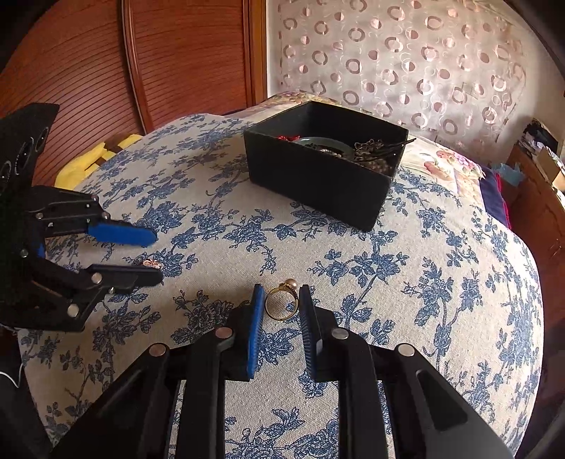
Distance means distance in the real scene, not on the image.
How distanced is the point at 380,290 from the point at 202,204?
168mm

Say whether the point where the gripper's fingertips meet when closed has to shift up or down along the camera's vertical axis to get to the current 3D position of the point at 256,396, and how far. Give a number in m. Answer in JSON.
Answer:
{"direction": "down", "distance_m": 0.052}

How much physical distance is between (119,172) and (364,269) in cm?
34.1

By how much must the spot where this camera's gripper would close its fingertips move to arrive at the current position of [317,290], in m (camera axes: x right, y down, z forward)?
(0.023, -0.002, 0.010)

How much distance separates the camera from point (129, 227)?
0.460 ft

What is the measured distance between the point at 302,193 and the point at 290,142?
4.7 centimetres

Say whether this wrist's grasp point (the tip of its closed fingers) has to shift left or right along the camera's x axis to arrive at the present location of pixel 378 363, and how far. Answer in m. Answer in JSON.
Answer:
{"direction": "right", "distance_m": 0.036}

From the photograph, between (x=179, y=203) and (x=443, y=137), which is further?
(x=443, y=137)

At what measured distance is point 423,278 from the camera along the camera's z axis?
0.462 ft

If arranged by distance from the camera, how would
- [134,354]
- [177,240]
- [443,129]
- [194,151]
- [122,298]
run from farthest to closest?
[443,129]
[194,151]
[177,240]
[122,298]
[134,354]

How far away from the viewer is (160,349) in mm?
64

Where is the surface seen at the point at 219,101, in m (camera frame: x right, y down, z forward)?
(-0.336, -0.741, 0.979)

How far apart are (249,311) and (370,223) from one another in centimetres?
11.7

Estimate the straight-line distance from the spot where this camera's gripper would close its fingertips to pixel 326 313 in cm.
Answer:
3.9

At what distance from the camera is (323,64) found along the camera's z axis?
4.874 ft

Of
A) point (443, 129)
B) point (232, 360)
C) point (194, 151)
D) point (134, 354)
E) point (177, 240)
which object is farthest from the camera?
point (443, 129)

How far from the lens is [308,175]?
0.164 m

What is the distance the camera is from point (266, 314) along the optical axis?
0.130m

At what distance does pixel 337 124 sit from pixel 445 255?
188 mm

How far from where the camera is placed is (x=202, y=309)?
0.131 meters

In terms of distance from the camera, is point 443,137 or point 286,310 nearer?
point 286,310

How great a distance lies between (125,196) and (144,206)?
0.046 m

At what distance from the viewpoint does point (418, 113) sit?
135.8 cm

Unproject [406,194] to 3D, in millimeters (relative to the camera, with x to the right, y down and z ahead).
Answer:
(134, -46, 202)

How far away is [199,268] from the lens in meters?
0.151

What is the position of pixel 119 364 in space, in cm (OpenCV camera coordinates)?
(-11.2, 8.7, 9.9)
